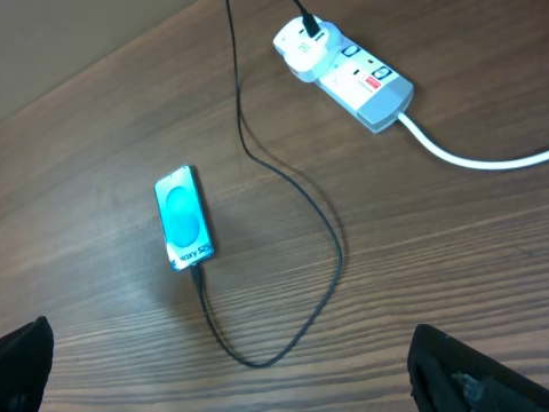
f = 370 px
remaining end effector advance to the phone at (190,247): 36.3 cm
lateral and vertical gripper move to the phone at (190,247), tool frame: 5.8 cm to the left, 19.1 cm down
